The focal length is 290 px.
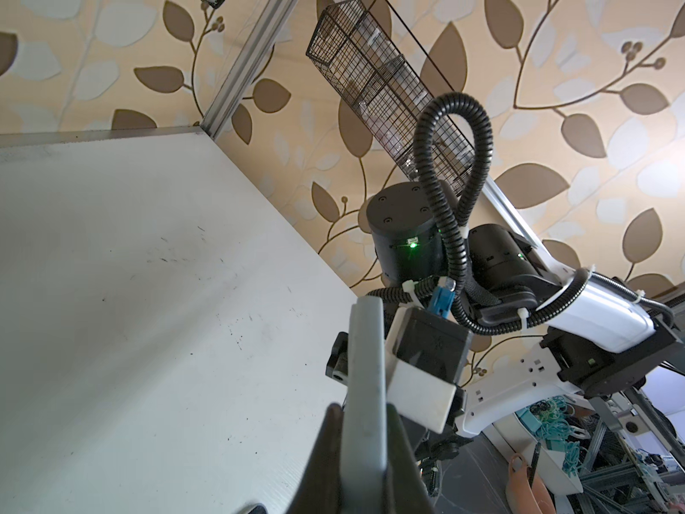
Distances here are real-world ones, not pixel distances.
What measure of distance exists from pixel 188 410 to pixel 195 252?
237 millimetres

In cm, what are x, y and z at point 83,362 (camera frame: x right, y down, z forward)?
(-27.7, 10.6, 32.8)

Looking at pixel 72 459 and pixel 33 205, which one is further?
pixel 33 205

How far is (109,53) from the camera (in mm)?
449

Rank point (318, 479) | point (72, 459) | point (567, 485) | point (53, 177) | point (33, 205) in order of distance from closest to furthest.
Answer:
point (318, 479) < point (72, 459) < point (33, 205) < point (53, 177) < point (567, 485)

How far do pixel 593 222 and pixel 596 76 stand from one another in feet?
0.89

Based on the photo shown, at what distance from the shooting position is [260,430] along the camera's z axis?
407 millimetres

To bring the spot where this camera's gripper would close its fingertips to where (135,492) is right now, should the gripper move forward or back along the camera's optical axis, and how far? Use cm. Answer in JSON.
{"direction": "forward", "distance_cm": 20.3}

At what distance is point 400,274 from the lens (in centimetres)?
23.4

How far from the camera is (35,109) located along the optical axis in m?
0.43

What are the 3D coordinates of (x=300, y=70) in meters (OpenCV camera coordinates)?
(-0.094, -0.401, 0.668)

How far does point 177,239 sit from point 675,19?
0.91 metres

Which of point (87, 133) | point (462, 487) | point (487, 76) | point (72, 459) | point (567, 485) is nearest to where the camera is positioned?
point (72, 459)

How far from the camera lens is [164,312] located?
41.3 cm

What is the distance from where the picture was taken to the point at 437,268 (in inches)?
9.26

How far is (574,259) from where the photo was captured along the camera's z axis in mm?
627

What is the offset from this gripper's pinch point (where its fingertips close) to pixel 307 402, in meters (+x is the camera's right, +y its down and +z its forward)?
(-0.062, 0.176, 0.387)

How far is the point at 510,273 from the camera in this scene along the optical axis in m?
0.25

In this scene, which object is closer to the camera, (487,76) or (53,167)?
(53,167)

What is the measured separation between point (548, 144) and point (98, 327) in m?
0.80

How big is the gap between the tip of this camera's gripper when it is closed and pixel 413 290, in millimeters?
150

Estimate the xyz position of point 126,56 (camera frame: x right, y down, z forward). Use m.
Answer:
(-0.334, -0.292, 0.470)

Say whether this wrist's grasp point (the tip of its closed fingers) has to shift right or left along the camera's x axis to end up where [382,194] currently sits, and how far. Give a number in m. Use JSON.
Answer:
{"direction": "right", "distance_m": 0.032}

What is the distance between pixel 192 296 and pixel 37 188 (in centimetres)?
22.3

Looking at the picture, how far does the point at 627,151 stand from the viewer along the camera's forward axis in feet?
1.74

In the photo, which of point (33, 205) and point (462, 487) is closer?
point (33, 205)

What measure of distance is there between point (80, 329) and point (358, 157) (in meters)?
0.58
